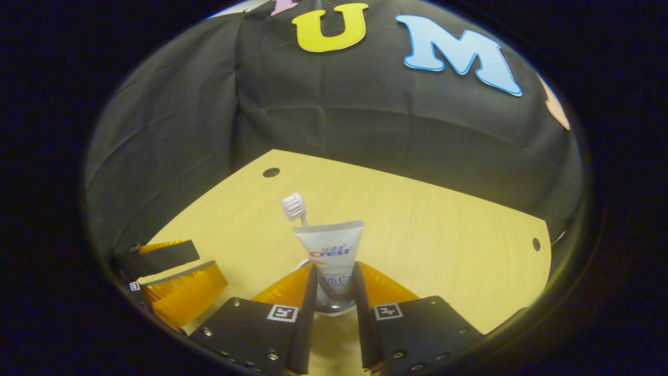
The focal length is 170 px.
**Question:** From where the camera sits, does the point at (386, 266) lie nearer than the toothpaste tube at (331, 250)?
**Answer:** no

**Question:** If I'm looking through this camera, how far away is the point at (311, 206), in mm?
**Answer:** It's 363 mm away.

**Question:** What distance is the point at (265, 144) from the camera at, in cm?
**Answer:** It's roughly 77.8 cm from the lens.

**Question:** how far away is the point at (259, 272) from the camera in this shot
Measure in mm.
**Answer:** 228 mm or so.

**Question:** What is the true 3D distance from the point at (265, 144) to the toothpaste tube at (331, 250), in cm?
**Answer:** The distance is about 82.2 cm.

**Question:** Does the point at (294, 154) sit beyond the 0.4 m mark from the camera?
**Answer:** yes

